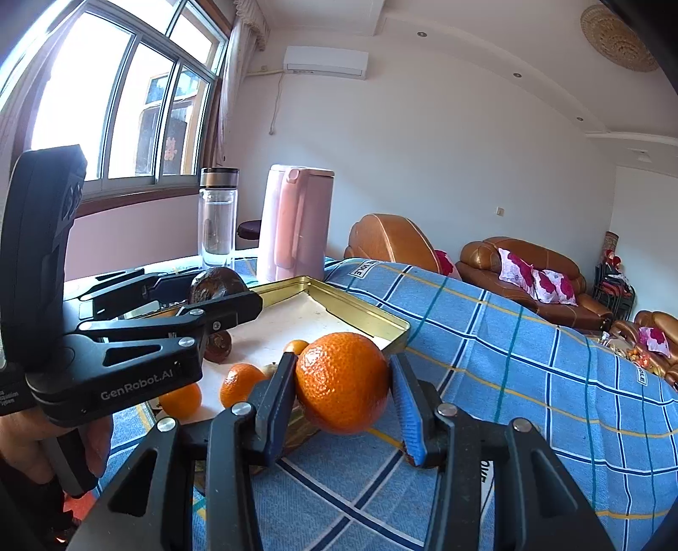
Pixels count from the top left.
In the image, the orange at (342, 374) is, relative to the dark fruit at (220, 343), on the right.
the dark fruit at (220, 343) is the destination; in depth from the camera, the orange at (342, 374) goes farther
